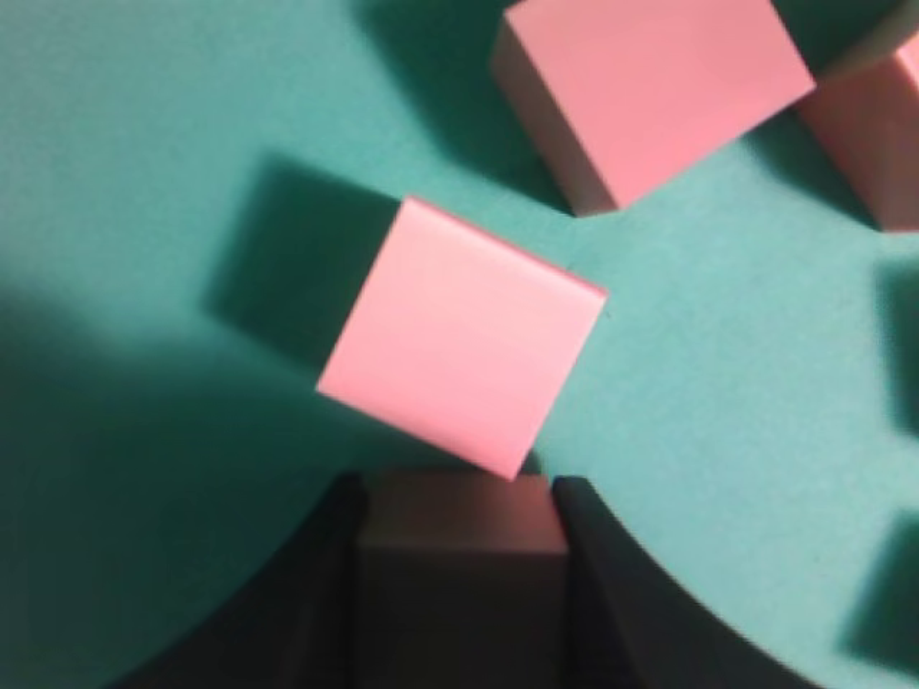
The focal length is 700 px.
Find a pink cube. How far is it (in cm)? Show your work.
Location: (464, 336)
Edges: (360, 291), (560, 385)
Span in pixels = sqrt((560 - 360)^2 + (385 - 291)^2) = 221 px
True span: about 3.0 cm
Depth = focal length * true span / span in pixels = 700 * 3.0 / 221 = 9.5 cm
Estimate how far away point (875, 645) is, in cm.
13.4
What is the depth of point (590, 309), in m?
0.095
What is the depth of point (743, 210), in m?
0.126
